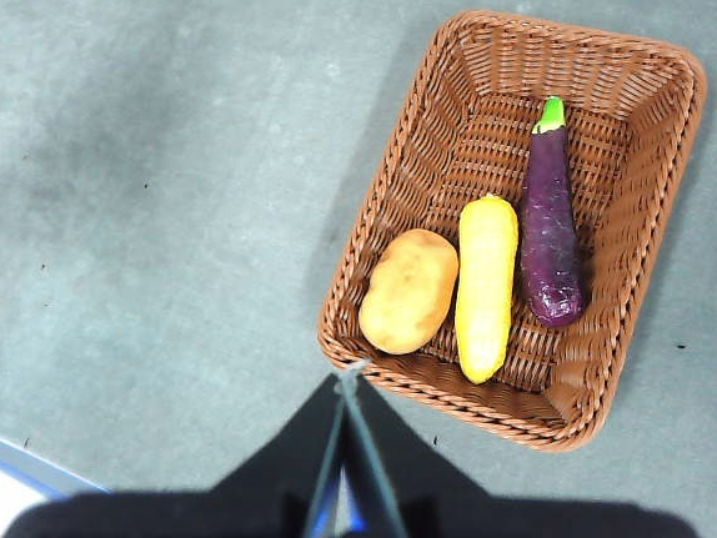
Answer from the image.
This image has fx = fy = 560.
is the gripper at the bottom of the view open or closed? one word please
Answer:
closed
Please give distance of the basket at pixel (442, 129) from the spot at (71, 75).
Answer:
39.2 cm
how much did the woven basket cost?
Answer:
the photo doesn't show a price, so i can't tell.
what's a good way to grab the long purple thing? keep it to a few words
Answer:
grip gently around its middle
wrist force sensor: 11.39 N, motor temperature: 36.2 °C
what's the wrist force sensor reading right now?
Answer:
the wrist force sensor reads 11.39 N.
